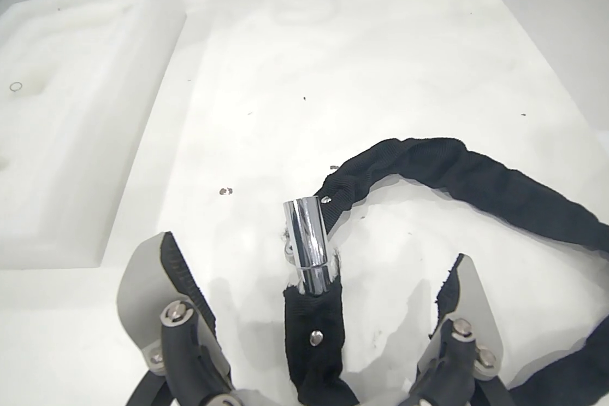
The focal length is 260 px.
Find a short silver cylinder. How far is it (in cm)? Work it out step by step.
Pixel: (315, 260)
Endpoints: (303, 197), (321, 293)
Size in the image = sqrt((321 - 303)^2 + (293 - 197)^2) = 98 px
Real size: about 4.6 cm
Distance = focal length * real size / size in the image = 260 * 4.6 / 98 = 12.2 cm
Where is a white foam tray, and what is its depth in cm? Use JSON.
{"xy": [77, 62], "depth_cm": 20.5}
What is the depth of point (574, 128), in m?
0.194
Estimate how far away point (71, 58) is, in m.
0.210
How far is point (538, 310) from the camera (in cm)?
14.1
